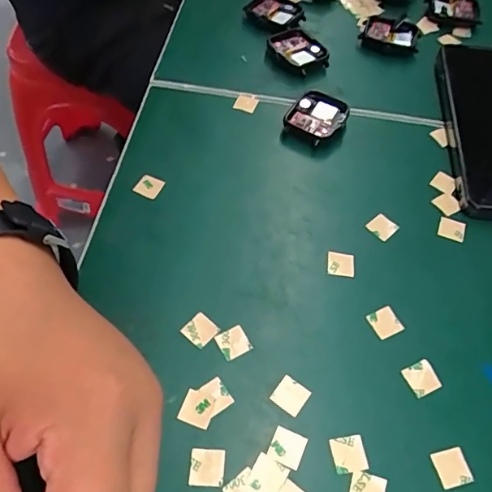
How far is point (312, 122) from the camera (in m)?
0.335
